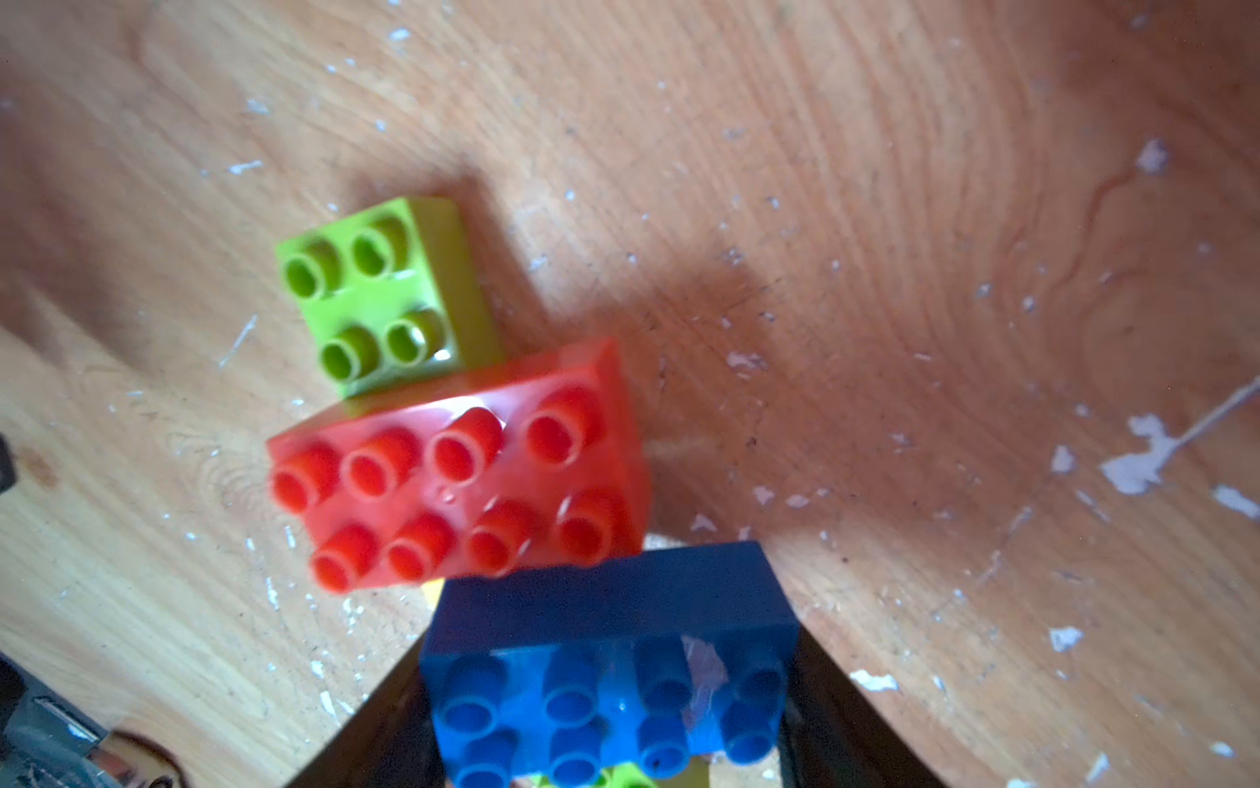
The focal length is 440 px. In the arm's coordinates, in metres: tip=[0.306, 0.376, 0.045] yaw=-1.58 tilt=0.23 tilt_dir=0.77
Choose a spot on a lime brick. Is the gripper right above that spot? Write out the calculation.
Lime brick: at (378, 277)
Spot straight below the gripper: (620, 637)
Offset right in the image ~ -0.047 m
Offset up in the image ~ 0.070 m
Image right, in the arm's axes = (cos(yaw), sin(yaw)) = (cos(-1.58), sin(-1.58)) = (-0.009, -1.000)
Image up, in the arm's axes = (-sin(yaw), cos(yaw)) = (1.000, -0.009)
Move = offset right * image right + offset up * image up = -0.047 * (-0.009, -1.000) + 0.070 * (1.000, -0.009) = (0.070, 0.046) m
Goal = tip + move = (0.306, 0.376) + (0.070, 0.046) = (0.376, 0.422) m
Length of the move = sqrt(0.070**2 + 0.046**2) = 0.084 m
Lined up (within 0.02 m)? 0.084 >= 0.02, so no
